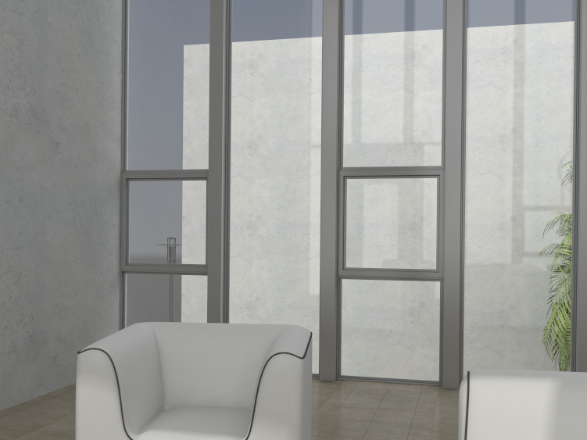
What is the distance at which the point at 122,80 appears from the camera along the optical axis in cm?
577

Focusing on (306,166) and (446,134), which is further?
(306,166)

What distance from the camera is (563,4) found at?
4.98 meters

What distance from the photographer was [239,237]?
5532mm

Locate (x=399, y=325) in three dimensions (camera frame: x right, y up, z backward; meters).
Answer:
(0.80, -0.80, -5.21)

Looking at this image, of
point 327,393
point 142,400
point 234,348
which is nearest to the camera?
point 142,400

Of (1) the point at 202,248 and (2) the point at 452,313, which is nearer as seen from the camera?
(2) the point at 452,313

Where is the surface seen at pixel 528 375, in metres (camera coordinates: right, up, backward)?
(0.69, -0.45, -2.01)

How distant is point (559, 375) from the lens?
6.56 ft

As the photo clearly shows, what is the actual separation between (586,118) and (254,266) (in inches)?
105

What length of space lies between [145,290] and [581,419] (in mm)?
4334

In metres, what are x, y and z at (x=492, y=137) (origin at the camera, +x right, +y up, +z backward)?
(1.45, 0.60, -5.07)

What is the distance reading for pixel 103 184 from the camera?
18.0 feet

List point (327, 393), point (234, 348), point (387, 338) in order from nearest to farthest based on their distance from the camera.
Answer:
point (234, 348) < point (327, 393) < point (387, 338)

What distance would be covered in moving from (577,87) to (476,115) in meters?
0.71

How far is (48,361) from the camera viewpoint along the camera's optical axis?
15.6 ft

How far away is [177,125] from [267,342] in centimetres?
314

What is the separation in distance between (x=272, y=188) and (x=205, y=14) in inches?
60.0

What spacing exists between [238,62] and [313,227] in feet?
4.77

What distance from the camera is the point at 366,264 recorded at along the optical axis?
17.3ft

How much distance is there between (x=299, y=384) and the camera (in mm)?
2395

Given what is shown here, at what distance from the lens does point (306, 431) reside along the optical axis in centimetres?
252

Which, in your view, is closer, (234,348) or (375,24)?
(234,348)
